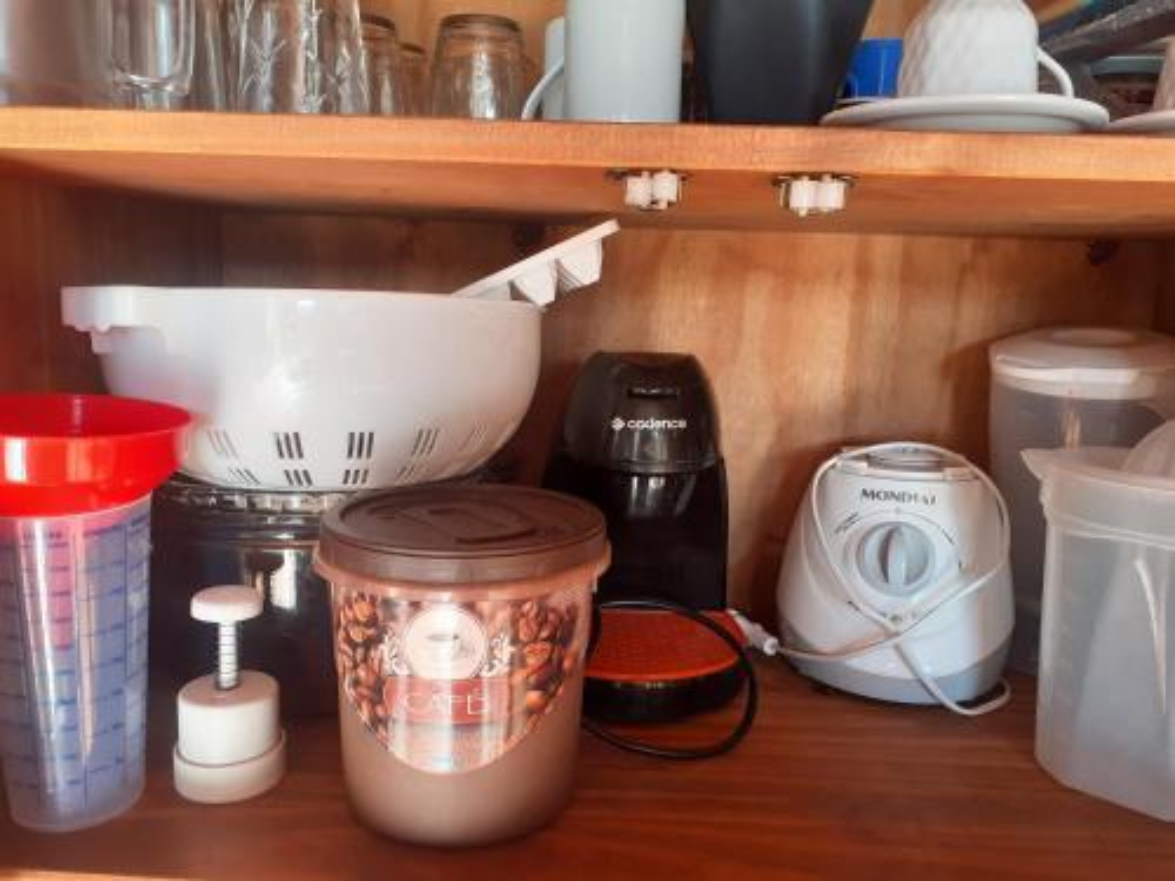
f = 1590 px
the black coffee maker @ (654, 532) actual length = 226 mm
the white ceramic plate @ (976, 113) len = 142 mm
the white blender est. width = 160 mm
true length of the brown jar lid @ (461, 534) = 141 mm
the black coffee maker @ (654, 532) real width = 113 mm
